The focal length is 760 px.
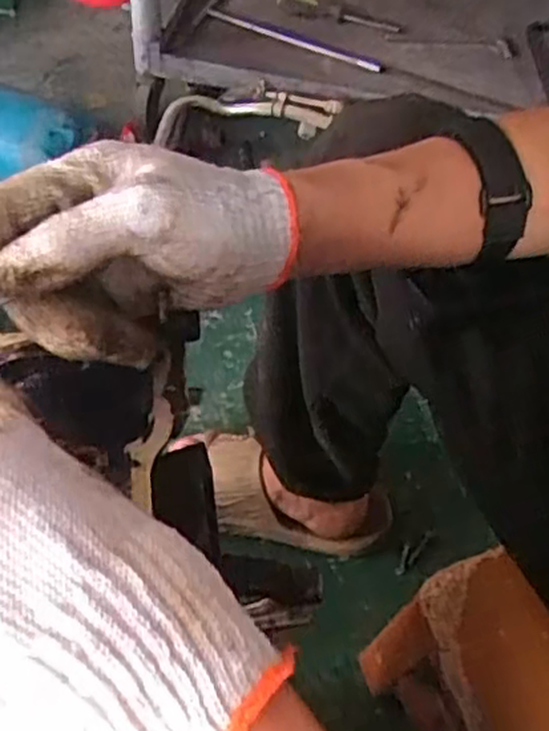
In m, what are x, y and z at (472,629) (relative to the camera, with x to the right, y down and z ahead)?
(0.139, 0.183, 0.563)

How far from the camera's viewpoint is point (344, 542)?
812 millimetres

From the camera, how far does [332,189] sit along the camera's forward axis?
1.097ft

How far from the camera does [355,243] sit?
351 mm

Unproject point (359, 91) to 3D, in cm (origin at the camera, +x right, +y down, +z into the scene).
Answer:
(12.4, -40.2, 107.7)

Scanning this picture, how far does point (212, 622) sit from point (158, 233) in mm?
138

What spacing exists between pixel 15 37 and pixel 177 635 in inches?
54.80

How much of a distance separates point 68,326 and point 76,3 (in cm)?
136.9

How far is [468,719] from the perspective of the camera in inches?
21.34

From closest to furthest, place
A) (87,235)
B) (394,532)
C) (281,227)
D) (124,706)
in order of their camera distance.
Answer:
1. (124,706)
2. (87,235)
3. (281,227)
4. (394,532)

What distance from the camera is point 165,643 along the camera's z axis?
6.95 inches

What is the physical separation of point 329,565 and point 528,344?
43.4 centimetres

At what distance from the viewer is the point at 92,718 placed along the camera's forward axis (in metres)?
0.170

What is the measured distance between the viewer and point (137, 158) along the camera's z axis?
0.282m

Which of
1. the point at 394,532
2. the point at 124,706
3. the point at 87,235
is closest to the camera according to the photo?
the point at 124,706

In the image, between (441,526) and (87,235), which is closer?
(87,235)

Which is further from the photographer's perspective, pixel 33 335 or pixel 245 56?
pixel 245 56

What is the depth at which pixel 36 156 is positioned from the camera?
1.007 m

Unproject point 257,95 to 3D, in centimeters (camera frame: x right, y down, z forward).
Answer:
(-2.6, -40.0, 108.4)

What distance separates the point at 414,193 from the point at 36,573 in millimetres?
252

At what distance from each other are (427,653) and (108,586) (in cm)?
47.8

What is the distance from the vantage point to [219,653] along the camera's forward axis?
7.10 inches

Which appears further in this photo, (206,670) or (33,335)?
(33,335)
